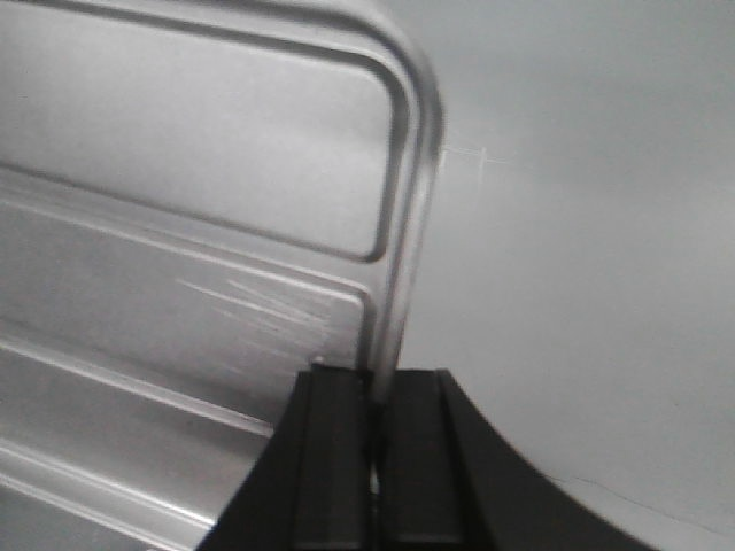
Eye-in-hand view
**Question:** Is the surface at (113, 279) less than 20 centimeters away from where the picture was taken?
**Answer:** Yes

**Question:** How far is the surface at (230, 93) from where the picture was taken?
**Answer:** Around 11.5 centimeters

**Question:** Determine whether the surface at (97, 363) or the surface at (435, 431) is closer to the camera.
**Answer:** The surface at (435, 431)

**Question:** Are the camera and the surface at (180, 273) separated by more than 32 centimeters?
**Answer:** No

